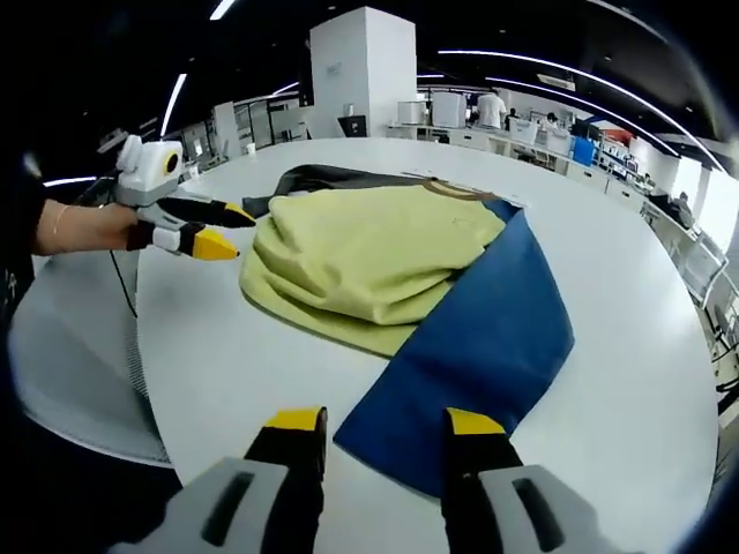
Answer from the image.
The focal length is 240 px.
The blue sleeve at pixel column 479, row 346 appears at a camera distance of 6 in.
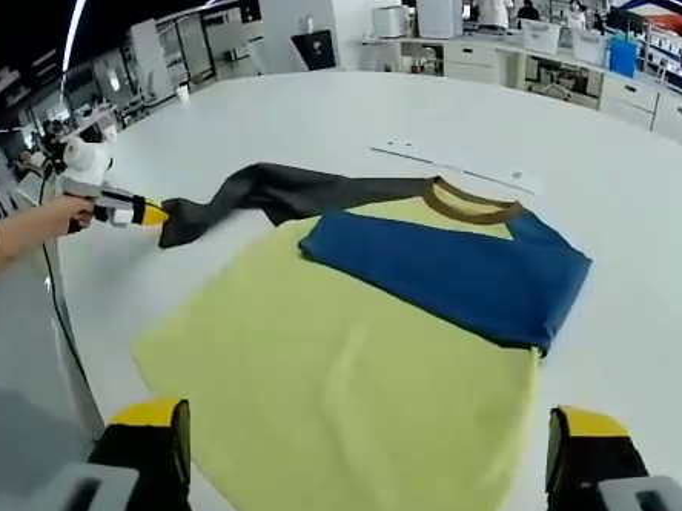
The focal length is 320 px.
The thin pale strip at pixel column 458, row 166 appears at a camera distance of 19 in.
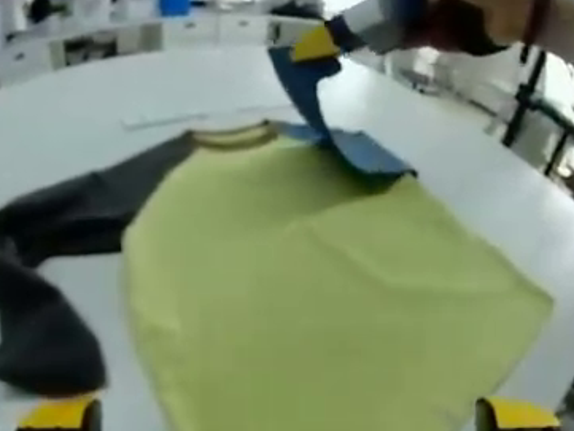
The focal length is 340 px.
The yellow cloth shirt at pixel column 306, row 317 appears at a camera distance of 9 in.
